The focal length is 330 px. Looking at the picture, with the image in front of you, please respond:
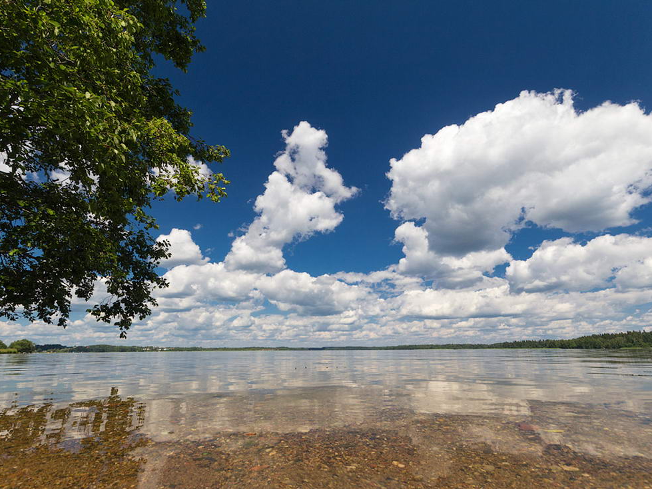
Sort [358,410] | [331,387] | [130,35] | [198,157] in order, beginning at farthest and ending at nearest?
[331,387], [198,157], [358,410], [130,35]

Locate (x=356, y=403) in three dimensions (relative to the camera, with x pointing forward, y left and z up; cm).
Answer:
(1658, -153, -807)

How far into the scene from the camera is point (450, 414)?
13.9m

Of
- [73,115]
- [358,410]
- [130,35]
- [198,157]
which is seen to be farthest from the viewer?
[198,157]

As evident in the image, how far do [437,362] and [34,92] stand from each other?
69.4 metres

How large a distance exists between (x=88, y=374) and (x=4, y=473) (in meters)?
34.6

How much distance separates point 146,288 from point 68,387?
12256 millimetres

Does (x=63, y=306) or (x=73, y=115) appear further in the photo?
(x=63, y=306)

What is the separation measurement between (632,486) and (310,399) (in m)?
13.6

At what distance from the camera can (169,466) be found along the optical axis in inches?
301

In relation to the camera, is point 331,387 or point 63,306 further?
point 331,387

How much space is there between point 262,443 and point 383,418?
5427 millimetres

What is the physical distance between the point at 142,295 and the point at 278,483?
14.4 metres

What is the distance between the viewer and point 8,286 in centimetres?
1200

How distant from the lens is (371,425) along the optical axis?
11892 mm

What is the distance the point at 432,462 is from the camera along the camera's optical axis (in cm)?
817

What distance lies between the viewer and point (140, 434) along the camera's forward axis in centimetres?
1025

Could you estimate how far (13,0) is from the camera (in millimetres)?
7975

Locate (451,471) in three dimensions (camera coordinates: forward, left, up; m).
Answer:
(7.67, -2.90, -5.28)

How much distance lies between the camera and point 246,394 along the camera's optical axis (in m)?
19.7

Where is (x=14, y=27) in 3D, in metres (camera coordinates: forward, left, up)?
(7.82, 7.69, 5.34)

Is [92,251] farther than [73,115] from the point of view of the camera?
Yes

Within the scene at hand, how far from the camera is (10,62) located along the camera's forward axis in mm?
8161
